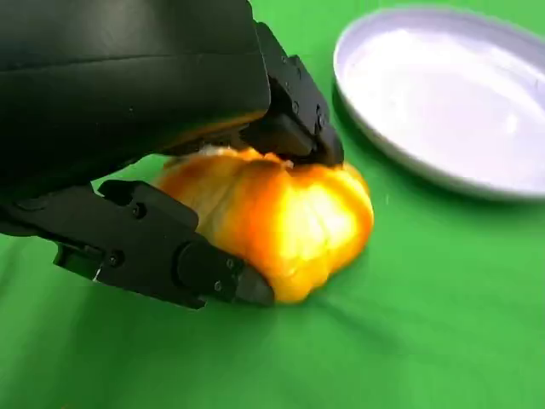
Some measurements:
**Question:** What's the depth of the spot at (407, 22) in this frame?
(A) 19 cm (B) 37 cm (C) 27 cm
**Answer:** (C) 27 cm

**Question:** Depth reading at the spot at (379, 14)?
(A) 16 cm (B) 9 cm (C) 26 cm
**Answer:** (C) 26 cm

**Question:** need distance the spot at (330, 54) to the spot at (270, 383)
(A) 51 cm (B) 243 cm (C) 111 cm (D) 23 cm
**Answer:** (D) 23 cm

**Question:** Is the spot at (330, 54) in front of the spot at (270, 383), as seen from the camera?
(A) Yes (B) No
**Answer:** (B) No

